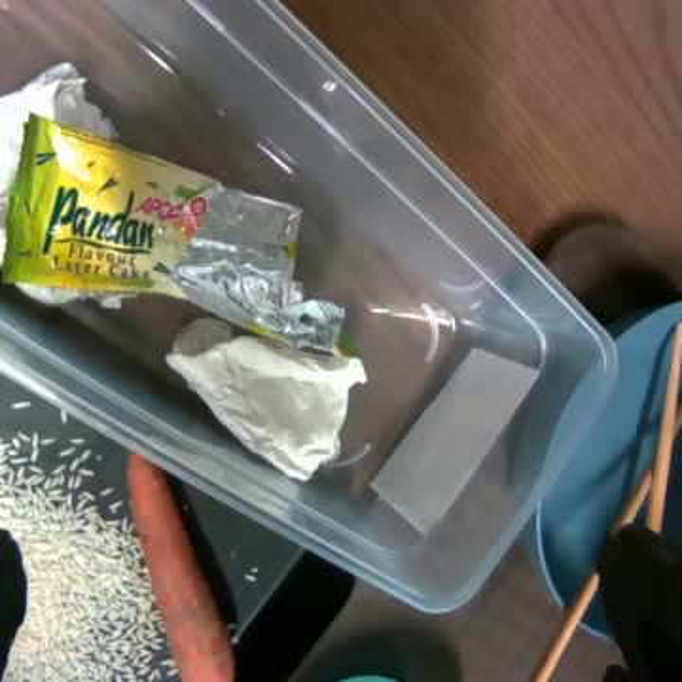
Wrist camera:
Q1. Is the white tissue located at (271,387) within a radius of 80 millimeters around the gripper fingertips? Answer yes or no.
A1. No.

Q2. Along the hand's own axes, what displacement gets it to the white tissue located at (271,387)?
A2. Left: 15 millimeters / down: 60 millimeters / forward: 156 millimeters.

